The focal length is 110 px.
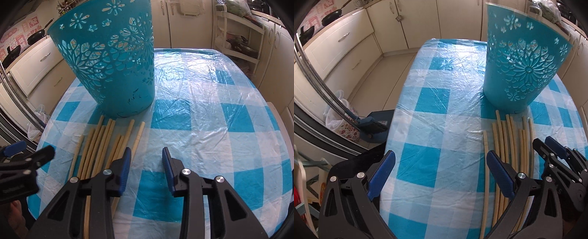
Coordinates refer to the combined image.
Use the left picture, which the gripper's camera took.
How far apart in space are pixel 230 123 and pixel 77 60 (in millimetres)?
203

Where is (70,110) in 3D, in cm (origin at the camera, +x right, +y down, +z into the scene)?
(-16.8, -2.9, 20.6)

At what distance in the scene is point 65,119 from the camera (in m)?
0.19

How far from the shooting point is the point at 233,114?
5.44 inches

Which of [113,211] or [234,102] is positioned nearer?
[113,211]

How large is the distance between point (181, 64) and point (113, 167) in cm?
25.7

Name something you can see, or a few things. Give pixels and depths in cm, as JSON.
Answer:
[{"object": "teal basket", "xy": [110, 61], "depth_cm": 9.0}]

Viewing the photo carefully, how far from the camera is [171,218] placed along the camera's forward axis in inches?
3.23

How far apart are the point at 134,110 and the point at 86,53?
0.333ft

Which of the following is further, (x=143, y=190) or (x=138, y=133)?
(x=138, y=133)

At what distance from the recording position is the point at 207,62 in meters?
0.23

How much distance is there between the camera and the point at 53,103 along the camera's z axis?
852 millimetres

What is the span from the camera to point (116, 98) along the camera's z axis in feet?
0.43

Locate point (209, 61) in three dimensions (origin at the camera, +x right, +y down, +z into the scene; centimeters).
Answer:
(16.5, -16.4, 23.1)

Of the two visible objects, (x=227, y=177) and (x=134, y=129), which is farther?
(x=134, y=129)

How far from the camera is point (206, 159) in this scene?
4.42 inches

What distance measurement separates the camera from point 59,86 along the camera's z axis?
0.90 m

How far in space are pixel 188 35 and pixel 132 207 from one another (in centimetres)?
105.9
